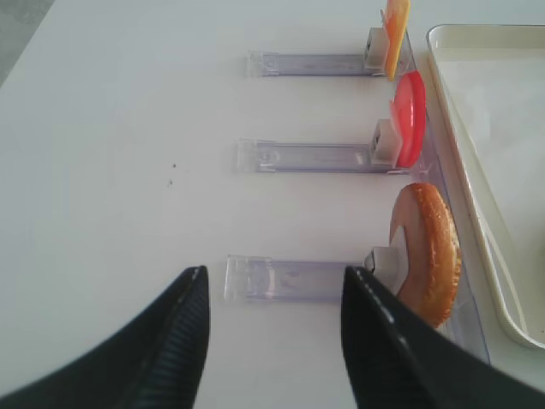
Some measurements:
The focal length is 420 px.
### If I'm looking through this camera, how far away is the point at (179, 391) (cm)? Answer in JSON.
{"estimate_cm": 9.1}

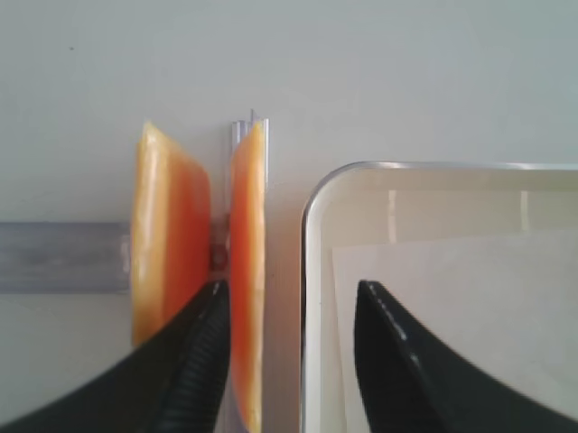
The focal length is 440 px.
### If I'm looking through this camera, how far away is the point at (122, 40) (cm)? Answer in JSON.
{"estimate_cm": 22.2}

